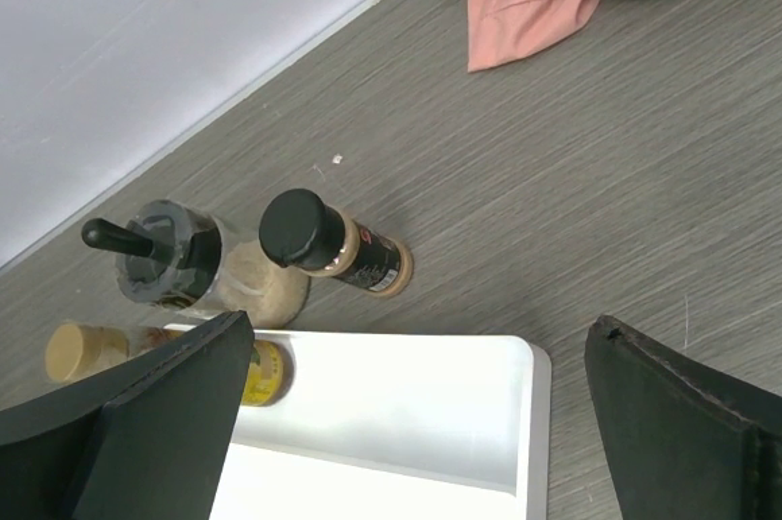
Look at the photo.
left or right the yellow label near column 266, row 364: Left
the black knobbed lid near column 167, row 244 left or right of hand: Left
the white rectangular plastic tray near column 386, row 472/the smooth black cap near column 302, row 224 closer to jaws: The smooth black cap
